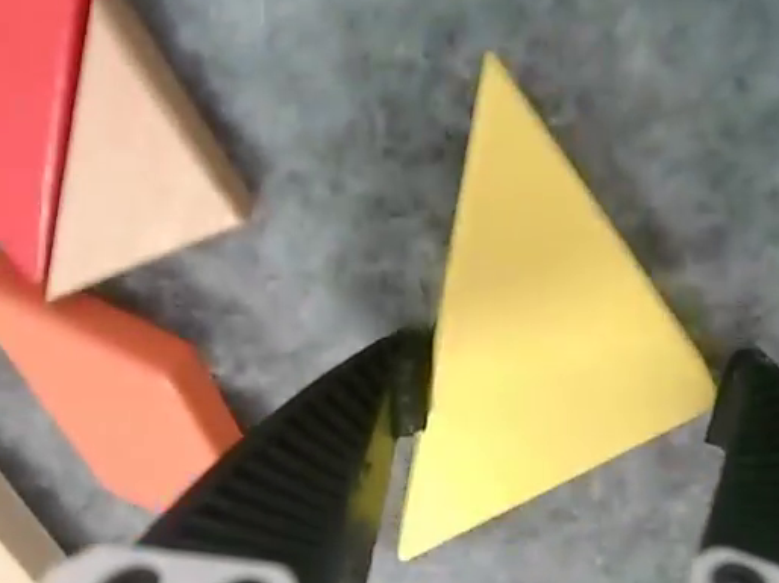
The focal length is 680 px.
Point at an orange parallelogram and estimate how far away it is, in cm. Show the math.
Pixel: (114, 391)
Edge pixels: (43, 405), (150, 323)
Size in the image = √((150 − 43)² + (405 − 323)²) = 135 px
True size ≈ 2.3 cm
Depth = focal length × true size / size in the image = 680 × 2.3 / 135 = 11.6 cm
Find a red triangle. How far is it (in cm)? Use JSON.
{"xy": [38, 12], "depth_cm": 8.5}
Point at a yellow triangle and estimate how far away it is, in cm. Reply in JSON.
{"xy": [540, 258], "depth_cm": 10.4}
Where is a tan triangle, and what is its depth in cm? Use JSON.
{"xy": [135, 165], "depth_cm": 9.5}
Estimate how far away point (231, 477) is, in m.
0.086
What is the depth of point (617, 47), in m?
0.094
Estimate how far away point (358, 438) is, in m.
0.095
